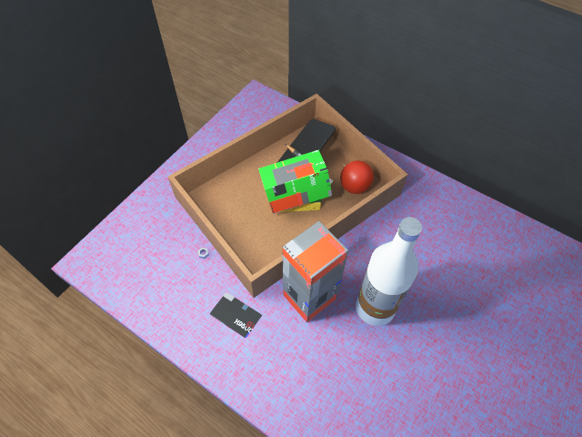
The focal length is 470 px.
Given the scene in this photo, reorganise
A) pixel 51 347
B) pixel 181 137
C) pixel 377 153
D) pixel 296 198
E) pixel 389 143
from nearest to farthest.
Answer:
pixel 296 198
pixel 377 153
pixel 389 143
pixel 51 347
pixel 181 137

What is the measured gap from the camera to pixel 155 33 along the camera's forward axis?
4.366ft

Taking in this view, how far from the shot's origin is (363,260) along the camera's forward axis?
949 mm

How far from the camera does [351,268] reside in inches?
37.00

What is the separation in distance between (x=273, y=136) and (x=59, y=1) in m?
0.561

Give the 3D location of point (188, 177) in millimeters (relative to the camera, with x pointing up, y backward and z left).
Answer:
(88, -994, 218)

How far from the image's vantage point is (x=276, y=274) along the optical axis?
0.895 meters

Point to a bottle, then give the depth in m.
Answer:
(389, 275), 0.710 m

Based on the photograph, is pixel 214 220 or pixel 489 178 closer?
pixel 214 220

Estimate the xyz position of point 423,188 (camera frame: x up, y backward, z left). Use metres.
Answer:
(0.066, -1.045, -0.297)

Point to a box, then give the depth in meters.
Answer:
[296, 181], 0.901 meters

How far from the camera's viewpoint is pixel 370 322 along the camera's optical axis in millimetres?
869

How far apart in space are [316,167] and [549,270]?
515 mm

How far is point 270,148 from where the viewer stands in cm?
110.0

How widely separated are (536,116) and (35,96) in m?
1.155

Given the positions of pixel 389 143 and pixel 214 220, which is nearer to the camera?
pixel 214 220

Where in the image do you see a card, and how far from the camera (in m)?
(235, 314), 0.885 m

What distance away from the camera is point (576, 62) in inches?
35.40

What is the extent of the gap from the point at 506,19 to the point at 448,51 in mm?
143

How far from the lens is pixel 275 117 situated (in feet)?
3.459
